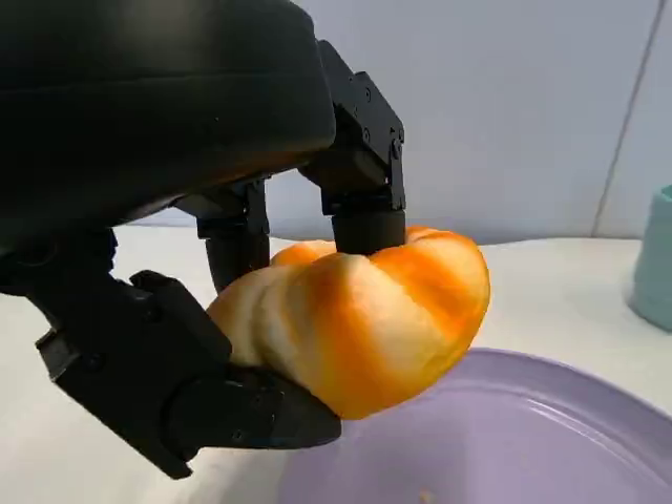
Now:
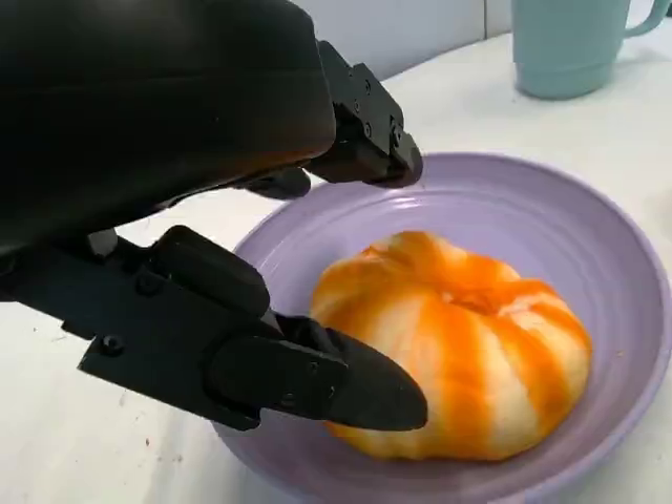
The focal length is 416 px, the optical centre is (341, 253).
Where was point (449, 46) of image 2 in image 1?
[555, 235]
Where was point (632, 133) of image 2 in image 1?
out of view
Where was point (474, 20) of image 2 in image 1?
[585, 220]
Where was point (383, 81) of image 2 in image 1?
[486, 248]
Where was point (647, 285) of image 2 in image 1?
out of view
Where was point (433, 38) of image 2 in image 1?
[542, 224]
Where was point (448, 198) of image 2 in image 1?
[560, 415]
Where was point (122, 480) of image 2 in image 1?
out of view
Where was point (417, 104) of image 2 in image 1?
[520, 285]
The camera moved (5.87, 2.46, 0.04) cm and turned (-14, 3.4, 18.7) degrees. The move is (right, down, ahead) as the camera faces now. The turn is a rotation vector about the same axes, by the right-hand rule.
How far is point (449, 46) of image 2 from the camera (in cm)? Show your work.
Same point in image 1: (555, 235)
Lens distortion: small
Corrected for the turn = (555, 235) rotated by (14, -3.4, -18.7) degrees = (503, 66)
Parallax in x = 503 - 449 = 54 px
Pixels from centre = 503 - 341 = 162 px
Depth = (focal length × move right - pixels from centre × move ahead) / parallax = (416 × 5.87 - 162 × 0.04) / 54 = (2441.92 - 6.48) / 54 = 2435.44 / 54 = 45.1 cm
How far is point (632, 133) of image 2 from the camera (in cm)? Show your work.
Same point in image 1: out of view, so can't triangulate
Depth ≈ 26.5 cm
